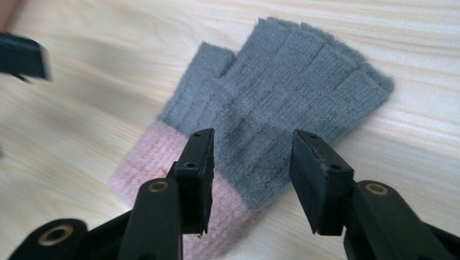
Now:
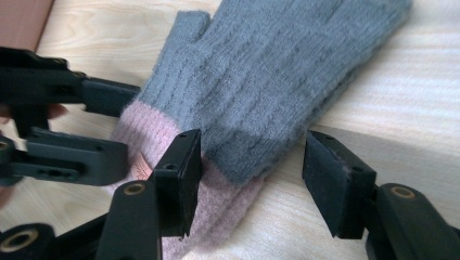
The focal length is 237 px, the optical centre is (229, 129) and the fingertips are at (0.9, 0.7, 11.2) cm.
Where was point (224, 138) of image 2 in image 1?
[245, 171]
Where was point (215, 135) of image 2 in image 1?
[237, 167]
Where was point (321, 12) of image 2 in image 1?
[331, 80]
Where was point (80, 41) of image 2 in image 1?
[75, 31]
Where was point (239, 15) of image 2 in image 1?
[261, 63]
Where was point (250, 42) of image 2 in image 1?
[271, 91]
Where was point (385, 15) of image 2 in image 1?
[377, 96]
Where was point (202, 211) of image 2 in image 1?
[217, 227]
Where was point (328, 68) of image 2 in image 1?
[332, 128]
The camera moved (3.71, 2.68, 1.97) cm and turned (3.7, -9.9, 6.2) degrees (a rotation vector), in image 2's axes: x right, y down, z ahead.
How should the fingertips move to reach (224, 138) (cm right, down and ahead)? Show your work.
Same point in image 1: (245, 171)
Lens distortion: small
With the camera's turn undone = (245, 171) rotated by (-3.7, 9.9, -6.2) degrees = (293, 184)
Shift in x = 293 - 224 = 69 px
Pixels from centre = 293 - 229 = 64 px
Depth = (focal length · move right - pixels from centre · move ahead) / shift = (237 · 3.71 - 64 · 1.97) / 69 = (879.27 - 126.08) / 69 = 753.19 / 69 = 10.9 cm
Right of the camera = (x - centre x) · depth / focal length = (224 - 229) · 10.9 / 237 = -0.2 cm
Down from the camera = (y - centre y) · depth / focal length = (138 - 129) · 10.9 / 237 = 0.4 cm
Offset = (right, down, depth) - fingertips = (-0.2, 0.4, 10.9) - (0.9, 0.7, 11.2) = (-1.1, -0.3, -0.3) cm
Between the fingers? yes
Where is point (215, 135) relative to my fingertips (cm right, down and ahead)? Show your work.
Same point in image 1: (237, 167)
Lens distortion: small
With the camera's turn undone = (237, 167) rotated by (-3.7, 9.9, -6.2) degrees = (284, 181)
Shift in x = 284 - 215 = 69 px
Pixels from centre = 284 - 229 = 55 px
Depth = (focal length · move right - pixels from centre · move ahead) / shift = (237 · 3.71 - 55 · 1.97) / 69 = (879.27 - 108.35) / 69 = 770.92 / 69 = 11.2 cm
Right of the camera = (x - centre x) · depth / focal length = (215 - 229) · 11.2 / 237 = -0.7 cm
Down from the camera = (y - centre y) · depth / focal length = (135 - 129) · 11.2 / 237 = 0.3 cm
Offset = (right, down, depth) - fingertips = (-0.7, 0.3, 11.2) - (0.9, 0.7, 11.2) = (-1.6, -0.4, 0.0) cm
Between the fingers? yes
